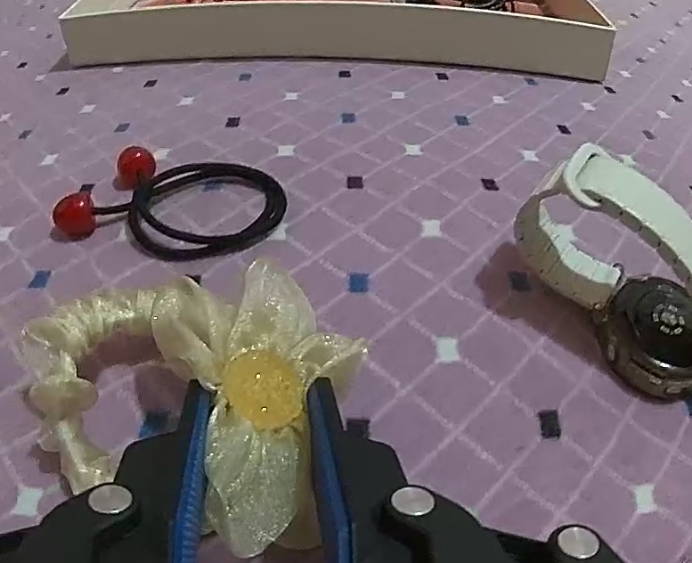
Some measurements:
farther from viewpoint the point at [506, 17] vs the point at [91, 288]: point at [506, 17]
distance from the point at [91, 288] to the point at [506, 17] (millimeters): 248
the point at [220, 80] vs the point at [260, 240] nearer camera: point at [260, 240]
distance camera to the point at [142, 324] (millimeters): 132
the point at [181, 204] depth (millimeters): 198
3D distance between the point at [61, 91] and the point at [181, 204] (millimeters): 150
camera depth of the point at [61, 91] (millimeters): 274
